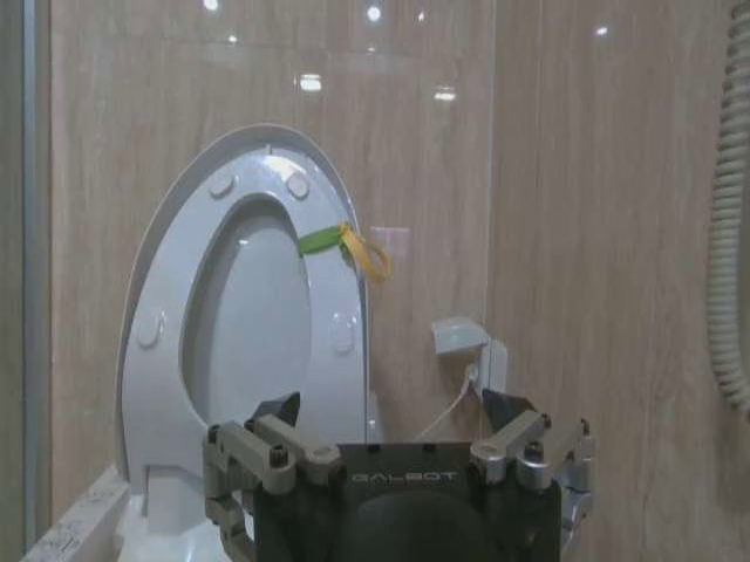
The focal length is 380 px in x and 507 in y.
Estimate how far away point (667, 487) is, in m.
0.36
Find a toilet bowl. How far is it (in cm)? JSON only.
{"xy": [238, 321], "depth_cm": 64.7}
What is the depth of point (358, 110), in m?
0.91
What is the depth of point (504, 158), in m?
0.84
